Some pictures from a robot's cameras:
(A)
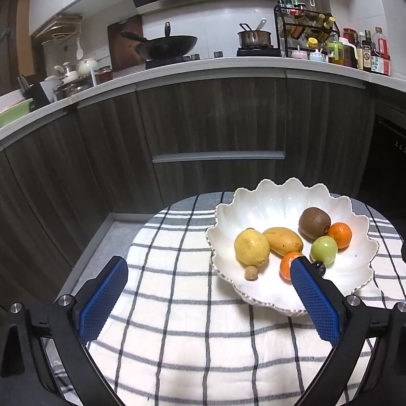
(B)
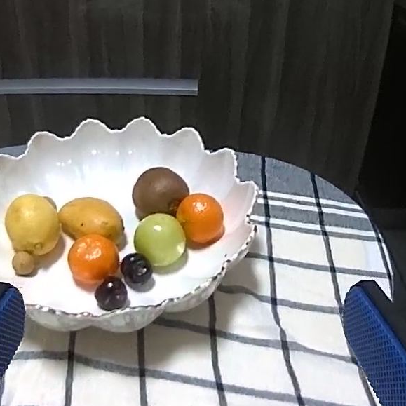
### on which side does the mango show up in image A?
right

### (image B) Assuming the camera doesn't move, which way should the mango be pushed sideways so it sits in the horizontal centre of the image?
right

